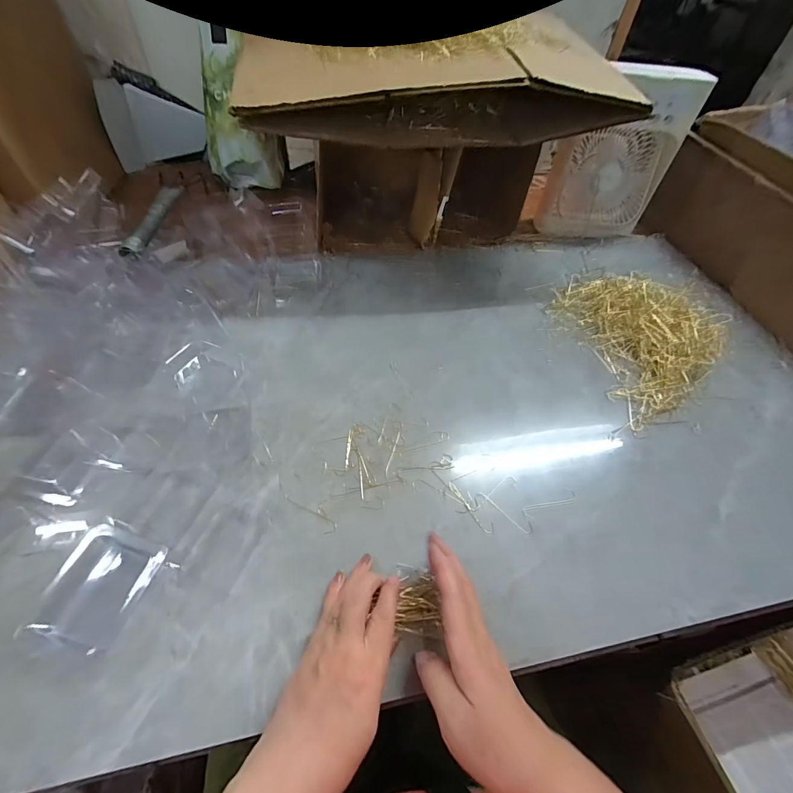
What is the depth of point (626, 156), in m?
0.633
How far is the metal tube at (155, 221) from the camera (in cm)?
56.8
